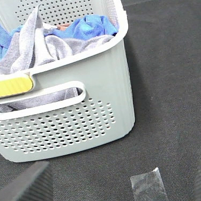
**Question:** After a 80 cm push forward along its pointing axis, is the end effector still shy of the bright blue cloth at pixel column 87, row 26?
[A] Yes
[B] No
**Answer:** B

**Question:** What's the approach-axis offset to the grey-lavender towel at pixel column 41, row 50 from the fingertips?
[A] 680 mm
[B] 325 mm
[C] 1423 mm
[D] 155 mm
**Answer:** B

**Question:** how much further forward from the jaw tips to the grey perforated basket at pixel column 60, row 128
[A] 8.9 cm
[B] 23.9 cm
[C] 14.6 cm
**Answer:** B

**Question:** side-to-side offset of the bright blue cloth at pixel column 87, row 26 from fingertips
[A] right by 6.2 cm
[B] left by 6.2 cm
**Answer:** B

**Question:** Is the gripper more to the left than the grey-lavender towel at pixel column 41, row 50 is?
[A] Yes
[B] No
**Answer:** B

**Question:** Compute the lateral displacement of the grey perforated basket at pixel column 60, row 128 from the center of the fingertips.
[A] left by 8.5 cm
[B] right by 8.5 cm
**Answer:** A

